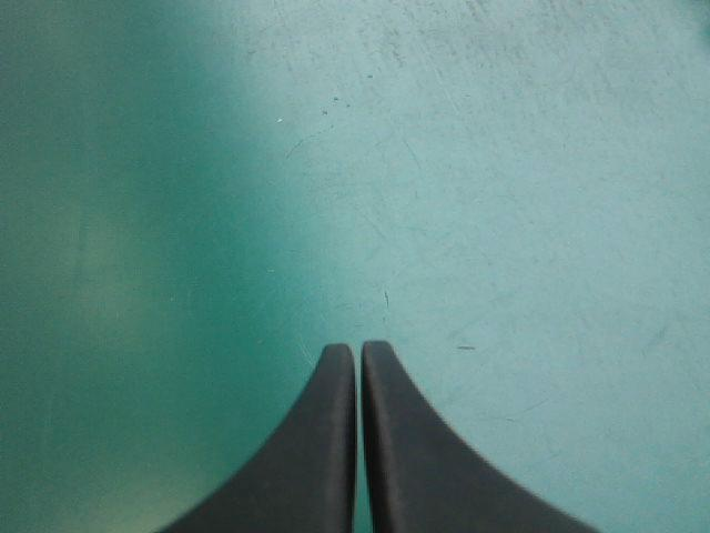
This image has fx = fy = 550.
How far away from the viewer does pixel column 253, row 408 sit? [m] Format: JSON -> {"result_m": 0.285}
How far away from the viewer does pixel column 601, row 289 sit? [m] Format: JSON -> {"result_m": 0.301}
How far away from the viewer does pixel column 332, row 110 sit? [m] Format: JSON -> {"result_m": 0.359}
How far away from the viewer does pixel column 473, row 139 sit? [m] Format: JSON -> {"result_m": 0.343}
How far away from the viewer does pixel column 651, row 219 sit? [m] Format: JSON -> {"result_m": 0.317}
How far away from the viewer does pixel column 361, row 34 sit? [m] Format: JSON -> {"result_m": 0.382}
